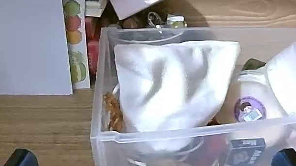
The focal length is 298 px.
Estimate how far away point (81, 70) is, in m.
0.330
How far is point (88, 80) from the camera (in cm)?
33.7
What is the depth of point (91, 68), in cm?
33.7
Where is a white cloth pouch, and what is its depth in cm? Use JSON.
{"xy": [170, 81], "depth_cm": 19.7}
